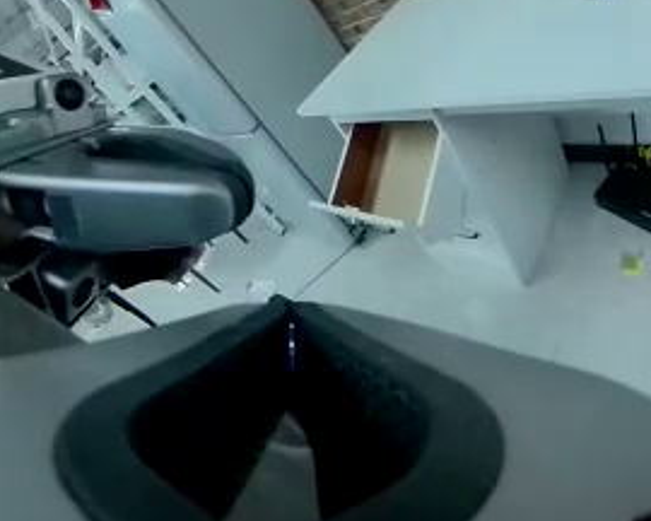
- Depth comparison between the point at (3, 10) and the open drawer at (389, 167): which is farther? Answer in a sentence.
- Of the point at (3, 10) and the open drawer at (389, 167), the camera is farther from the point at (3, 10).
- How far is the open drawer at (389, 167) to the point at (517, 172)? Answer in a sentence.
- The open drawer at (389, 167) and the point at (517, 172) sit about 331 mm from each other.
- how far is it the point at (3, 10) to the point at (526, 165)
Answer in a sentence.
- The distance separating the point at (3, 10) and the point at (526, 165) is roughly 5217 mm.
- what depth is the point at (584, 177) at
Answer in a sentence.
- The z-distance from the camera to the point at (584, 177) is 1067 mm.
- What's the depth of the point at (273, 157) in this frame? Answer in a sentence.
- The point at (273, 157) appears at a camera distance of 1212 mm.
- How far is the point at (526, 165) from where the picture was taken? Answer in a sentence.
- Seen from the camera, the point at (526, 165) lies at a depth of 897 mm.
